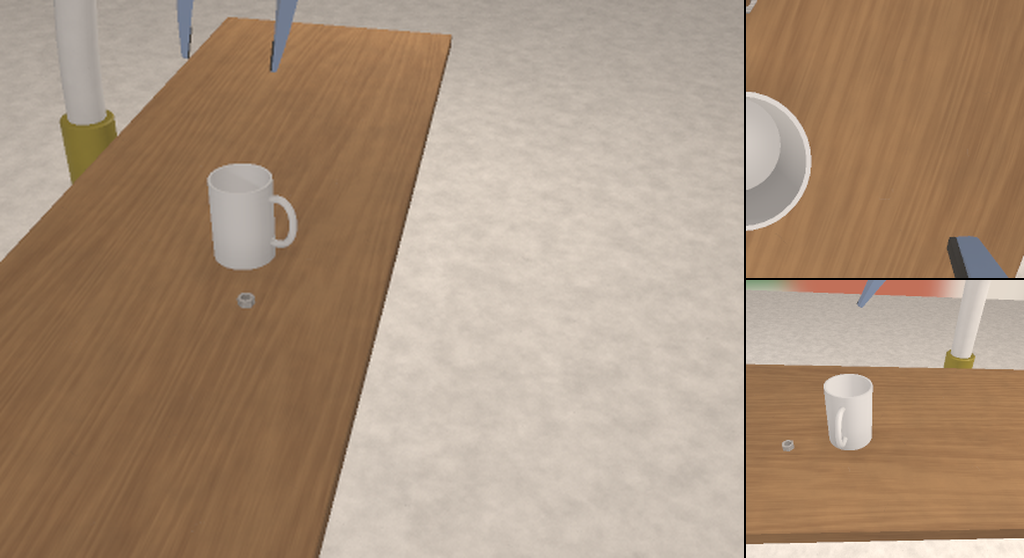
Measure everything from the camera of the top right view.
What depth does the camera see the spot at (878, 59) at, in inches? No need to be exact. 17 inches.
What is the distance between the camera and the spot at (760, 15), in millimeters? 383 millimeters.
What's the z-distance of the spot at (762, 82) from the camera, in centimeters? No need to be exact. 39 centimeters.
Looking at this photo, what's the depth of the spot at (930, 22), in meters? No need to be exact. 0.44 meters.
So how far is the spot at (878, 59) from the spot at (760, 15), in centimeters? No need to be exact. 11 centimeters.
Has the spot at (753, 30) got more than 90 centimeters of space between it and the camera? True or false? False.
